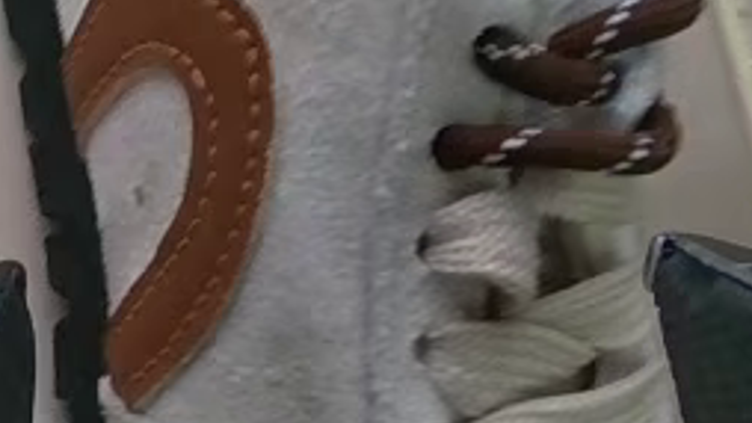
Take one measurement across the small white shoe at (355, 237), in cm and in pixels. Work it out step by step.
Real size ≈ 7.8 cm
Edge pixels: (49, 277), (630, 202)
Size in pixels = √((630 − 49)² + (277 − 202)²) = 586 px
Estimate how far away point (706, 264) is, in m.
0.092
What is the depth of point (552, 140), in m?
0.127
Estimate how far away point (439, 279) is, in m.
0.133
